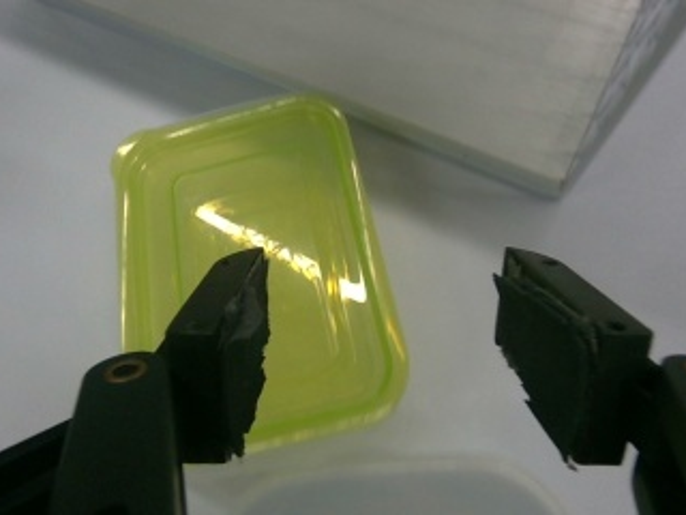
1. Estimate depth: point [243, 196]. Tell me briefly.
About 21.2 centimeters from the camera.
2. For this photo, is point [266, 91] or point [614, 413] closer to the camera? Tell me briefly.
point [614, 413]
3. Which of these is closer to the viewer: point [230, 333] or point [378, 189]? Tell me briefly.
I'd say point [230, 333].
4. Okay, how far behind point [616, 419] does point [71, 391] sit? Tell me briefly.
My estimate is 16.7 centimeters.
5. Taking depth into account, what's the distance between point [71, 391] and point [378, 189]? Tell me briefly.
Somewhere around 19.1 centimeters.
